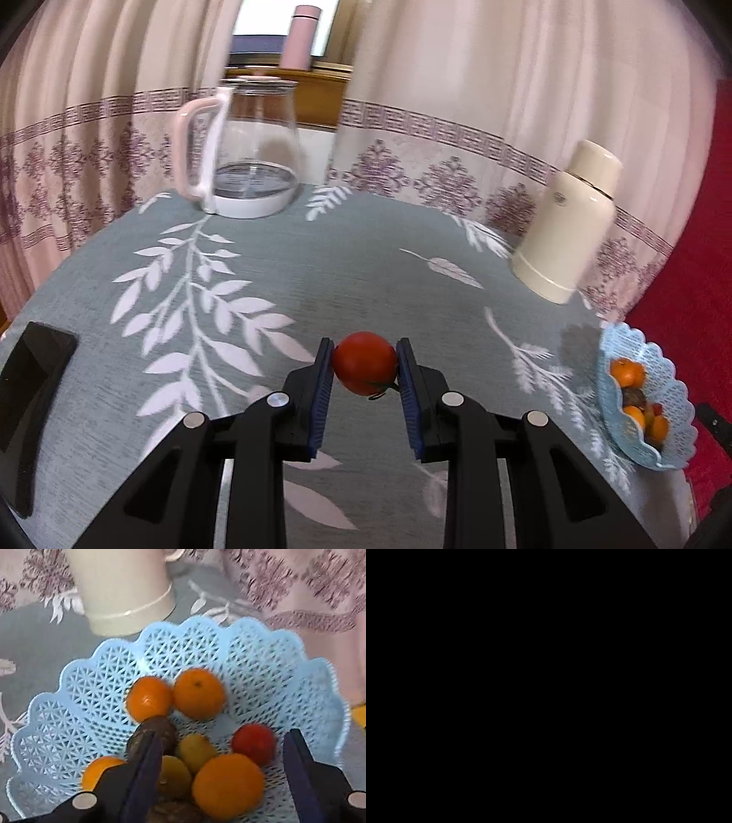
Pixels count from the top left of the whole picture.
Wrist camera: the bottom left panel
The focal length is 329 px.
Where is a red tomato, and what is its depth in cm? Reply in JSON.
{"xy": [253, 743], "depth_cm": 20.0}
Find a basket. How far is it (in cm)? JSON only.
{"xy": [226, 655], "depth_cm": 26.9}
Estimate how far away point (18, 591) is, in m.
0.567
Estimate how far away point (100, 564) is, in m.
0.351
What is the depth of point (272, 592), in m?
0.770
